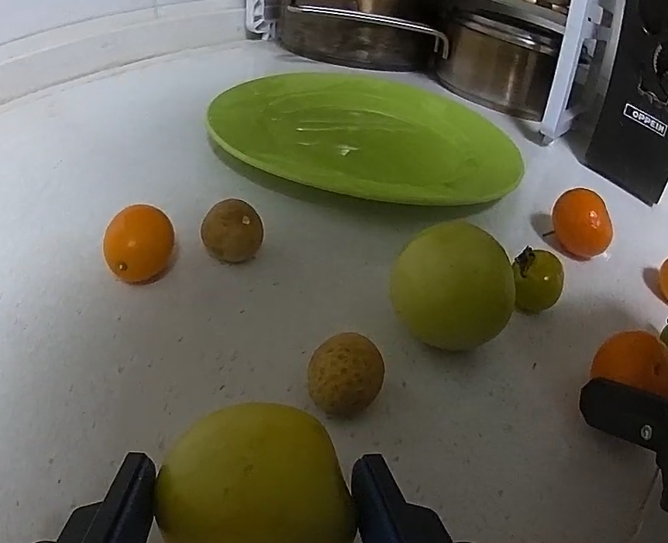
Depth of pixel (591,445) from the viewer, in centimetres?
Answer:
16.2cm
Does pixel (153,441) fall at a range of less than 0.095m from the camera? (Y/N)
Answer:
N
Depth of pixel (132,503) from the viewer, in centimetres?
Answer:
8.2cm
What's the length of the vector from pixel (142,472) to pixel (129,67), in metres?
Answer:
0.491m
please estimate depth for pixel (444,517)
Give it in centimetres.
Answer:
13.4cm
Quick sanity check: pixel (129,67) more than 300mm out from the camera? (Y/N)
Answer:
Y
